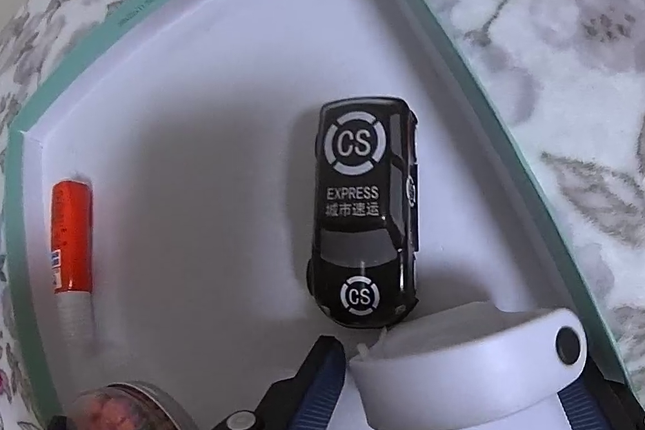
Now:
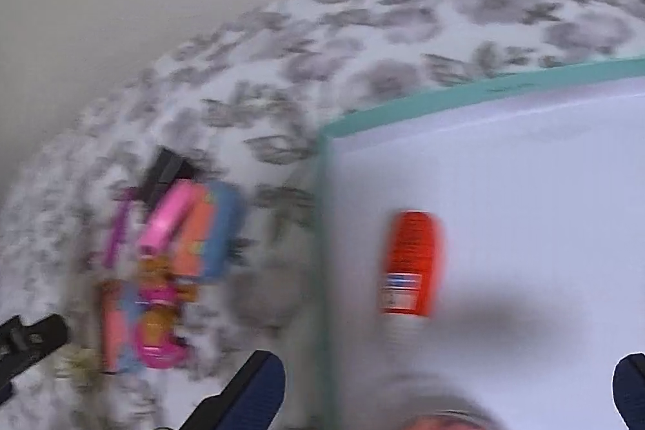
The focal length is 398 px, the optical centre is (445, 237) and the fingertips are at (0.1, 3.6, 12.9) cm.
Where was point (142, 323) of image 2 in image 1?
out of view
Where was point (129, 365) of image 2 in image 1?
out of view
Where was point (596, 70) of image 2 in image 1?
out of view
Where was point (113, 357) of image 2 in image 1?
out of view
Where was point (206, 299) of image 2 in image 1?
out of view
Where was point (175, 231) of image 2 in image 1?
out of view
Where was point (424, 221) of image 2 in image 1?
[61, 190]
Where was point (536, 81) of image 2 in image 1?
out of view
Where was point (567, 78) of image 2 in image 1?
out of view
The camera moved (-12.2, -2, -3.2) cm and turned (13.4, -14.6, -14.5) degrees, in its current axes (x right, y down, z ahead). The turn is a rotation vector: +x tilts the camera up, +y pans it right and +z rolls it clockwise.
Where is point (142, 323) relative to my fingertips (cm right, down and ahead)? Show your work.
Match in image 1: out of view, so can't triangulate
Depth by eye ≈ 19.2 cm
Right of the camera ≈ -19.0 cm
Down from the camera ≈ 5.4 cm
Offset = (right, down, depth) − fingertips = (-19.0, 5.4, 19.2) − (0.1, 3.6, 12.9) = (-19.1, 1.8, 6.3) cm
Between the fingers? no
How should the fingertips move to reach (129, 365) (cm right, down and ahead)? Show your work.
Match in image 1: out of view, so can't triangulate
Depth by eye ≈ 20.8 cm
Right of the camera ≈ -22.8 cm
Down from the camera ≈ 9.2 cm
Offset = (right, down, depth) − fingertips = (-22.8, 9.2, 20.8) − (0.1, 3.6, 12.9) = (-22.9, 5.6, 7.9) cm
Between the fingers? no
